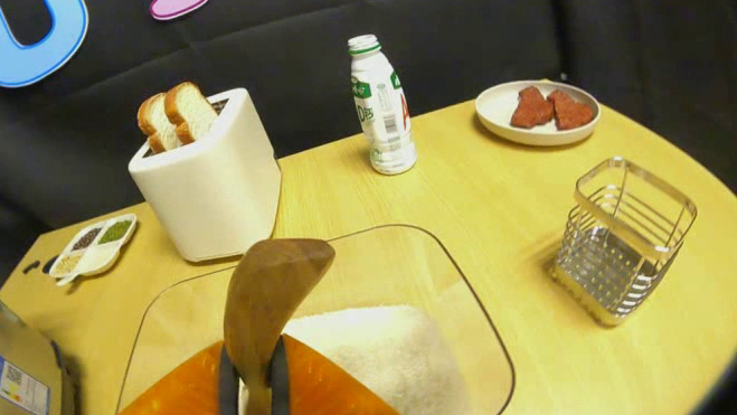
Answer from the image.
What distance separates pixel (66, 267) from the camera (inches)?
15.3 inches.
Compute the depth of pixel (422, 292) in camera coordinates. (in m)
0.325 metres.
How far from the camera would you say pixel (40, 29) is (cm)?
36.9 centimetres.
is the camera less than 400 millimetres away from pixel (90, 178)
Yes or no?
No.
